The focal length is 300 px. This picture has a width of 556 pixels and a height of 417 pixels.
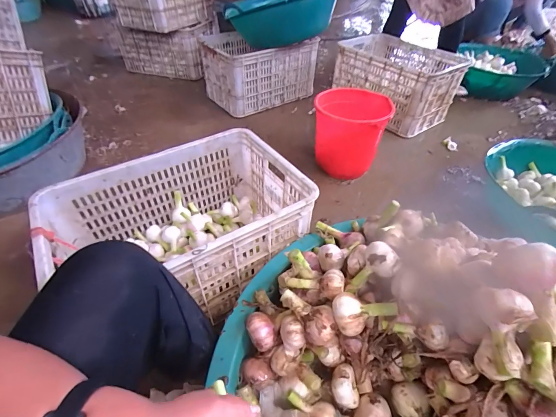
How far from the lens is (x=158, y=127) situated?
151.9 centimetres

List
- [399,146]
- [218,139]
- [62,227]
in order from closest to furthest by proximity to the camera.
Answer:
[62,227], [218,139], [399,146]

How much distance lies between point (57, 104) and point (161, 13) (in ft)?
2.87

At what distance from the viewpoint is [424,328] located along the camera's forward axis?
0.39 meters

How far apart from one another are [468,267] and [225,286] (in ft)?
1.55

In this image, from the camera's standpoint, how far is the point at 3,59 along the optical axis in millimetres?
877

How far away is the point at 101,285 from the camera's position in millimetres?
355

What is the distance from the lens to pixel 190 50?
1.86m

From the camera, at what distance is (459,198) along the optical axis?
114.4cm

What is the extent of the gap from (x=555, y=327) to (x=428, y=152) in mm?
1144

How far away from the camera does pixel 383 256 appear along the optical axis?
1.430ft

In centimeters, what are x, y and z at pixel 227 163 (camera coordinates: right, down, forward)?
(-15.2, -13.6, 88.5)

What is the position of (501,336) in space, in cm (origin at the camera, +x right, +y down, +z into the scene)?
(23.2, 13.3, 30.7)

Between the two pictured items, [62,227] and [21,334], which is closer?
[21,334]

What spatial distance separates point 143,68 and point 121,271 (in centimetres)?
204.3

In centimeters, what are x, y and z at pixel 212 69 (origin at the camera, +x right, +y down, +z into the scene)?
(-34.6, -73.5, 156.1)

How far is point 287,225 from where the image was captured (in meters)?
0.65

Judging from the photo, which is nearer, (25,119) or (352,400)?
(352,400)

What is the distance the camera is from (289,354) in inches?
18.54

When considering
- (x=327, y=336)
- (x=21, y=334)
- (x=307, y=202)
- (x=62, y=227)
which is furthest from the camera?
(x=62, y=227)

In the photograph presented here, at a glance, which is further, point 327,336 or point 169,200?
point 169,200

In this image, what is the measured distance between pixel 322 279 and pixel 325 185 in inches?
27.27

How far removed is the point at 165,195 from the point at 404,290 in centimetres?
66.3
